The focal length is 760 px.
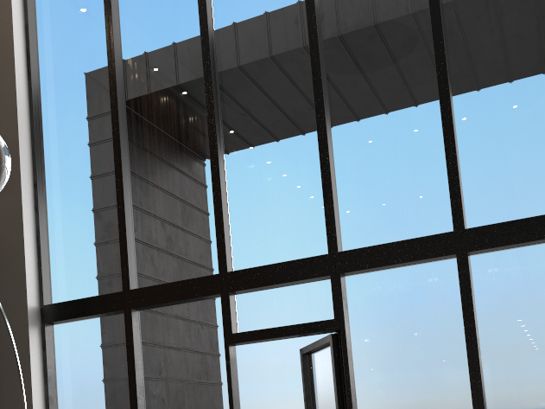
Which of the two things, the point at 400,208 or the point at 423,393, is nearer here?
the point at 423,393

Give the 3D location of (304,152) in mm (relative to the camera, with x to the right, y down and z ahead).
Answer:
(230, -364, 5796)

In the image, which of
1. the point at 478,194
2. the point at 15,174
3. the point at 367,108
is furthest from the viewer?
the point at 15,174

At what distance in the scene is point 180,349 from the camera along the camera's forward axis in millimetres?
5770

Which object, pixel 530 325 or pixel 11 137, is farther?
pixel 11 137

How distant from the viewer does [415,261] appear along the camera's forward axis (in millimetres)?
5188

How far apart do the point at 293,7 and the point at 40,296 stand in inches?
119

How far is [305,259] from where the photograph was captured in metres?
5.46

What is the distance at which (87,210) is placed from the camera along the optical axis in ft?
21.0

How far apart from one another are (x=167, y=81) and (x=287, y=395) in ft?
59.7

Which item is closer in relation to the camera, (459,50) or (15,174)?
(459,50)

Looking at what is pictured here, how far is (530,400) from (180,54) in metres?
3.77

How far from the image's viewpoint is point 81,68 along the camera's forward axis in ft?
22.2

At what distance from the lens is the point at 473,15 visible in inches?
220

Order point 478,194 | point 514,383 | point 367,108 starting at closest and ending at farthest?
point 514,383 < point 478,194 < point 367,108

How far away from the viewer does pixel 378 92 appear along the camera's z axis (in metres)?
5.70

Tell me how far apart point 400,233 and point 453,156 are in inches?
23.5

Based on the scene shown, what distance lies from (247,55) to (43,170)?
2.03m

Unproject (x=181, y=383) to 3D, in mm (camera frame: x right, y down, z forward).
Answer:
(-696, 1362, 5693)

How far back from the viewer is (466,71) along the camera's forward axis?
5503 millimetres

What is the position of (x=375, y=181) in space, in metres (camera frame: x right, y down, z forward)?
(0.72, -0.15, 5.54)

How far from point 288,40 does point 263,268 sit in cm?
174

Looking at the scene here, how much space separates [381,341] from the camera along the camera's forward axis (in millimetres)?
5222
